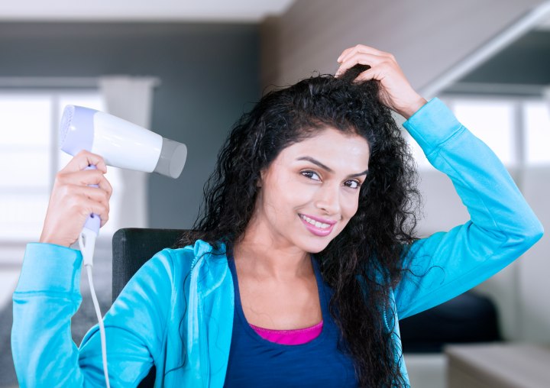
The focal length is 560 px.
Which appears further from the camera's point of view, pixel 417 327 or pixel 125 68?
pixel 125 68

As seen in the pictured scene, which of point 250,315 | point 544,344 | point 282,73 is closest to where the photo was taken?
point 250,315

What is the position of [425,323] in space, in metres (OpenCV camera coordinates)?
(0.62, 0.54, 2.31)

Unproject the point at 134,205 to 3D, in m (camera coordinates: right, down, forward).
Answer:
(-1.25, 0.11, 4.99)

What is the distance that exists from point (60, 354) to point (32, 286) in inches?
4.3

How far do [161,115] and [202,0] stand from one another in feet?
3.72

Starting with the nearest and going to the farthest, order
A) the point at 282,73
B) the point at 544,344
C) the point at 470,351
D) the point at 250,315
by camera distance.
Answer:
1. the point at 250,315
2. the point at 544,344
3. the point at 470,351
4. the point at 282,73

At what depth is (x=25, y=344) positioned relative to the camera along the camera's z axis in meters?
0.80

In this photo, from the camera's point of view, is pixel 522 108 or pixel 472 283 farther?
pixel 522 108

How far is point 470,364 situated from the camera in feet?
6.63

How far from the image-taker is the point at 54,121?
5.25 metres

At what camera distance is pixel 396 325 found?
1173 millimetres

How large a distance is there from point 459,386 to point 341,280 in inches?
45.3

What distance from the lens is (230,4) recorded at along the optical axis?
5039mm

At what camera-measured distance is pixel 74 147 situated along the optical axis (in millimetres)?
922

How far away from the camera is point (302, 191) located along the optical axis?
1.06 metres

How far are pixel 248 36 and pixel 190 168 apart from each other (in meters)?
1.43

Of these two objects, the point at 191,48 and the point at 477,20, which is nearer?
the point at 477,20

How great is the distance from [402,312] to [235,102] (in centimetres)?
436

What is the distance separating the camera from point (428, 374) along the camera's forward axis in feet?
7.29

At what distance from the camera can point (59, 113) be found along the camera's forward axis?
528 cm

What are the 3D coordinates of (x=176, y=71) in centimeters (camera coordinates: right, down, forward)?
(-95, -118, 536)

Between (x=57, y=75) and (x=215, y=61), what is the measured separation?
4.84 ft
